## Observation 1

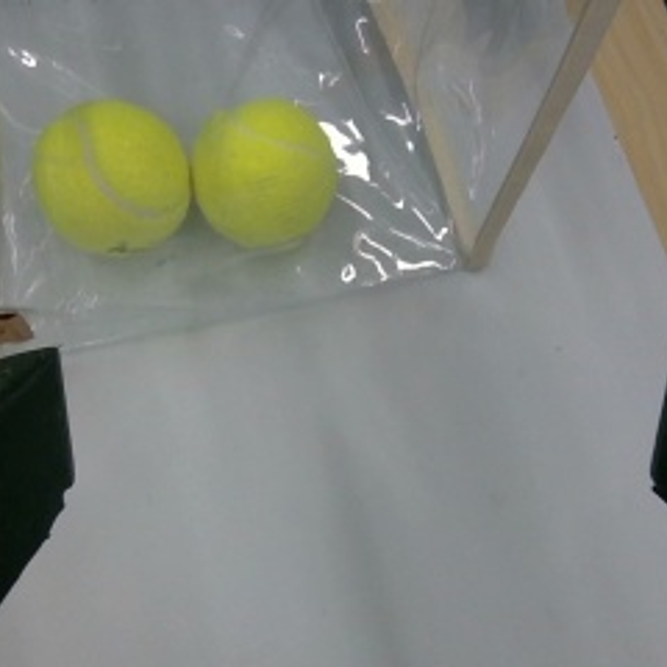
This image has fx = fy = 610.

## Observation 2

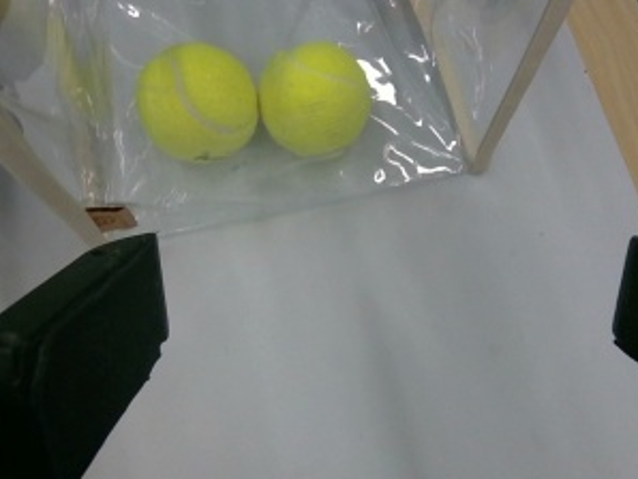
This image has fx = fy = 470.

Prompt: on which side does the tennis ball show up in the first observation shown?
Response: left

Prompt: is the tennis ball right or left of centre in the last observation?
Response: left

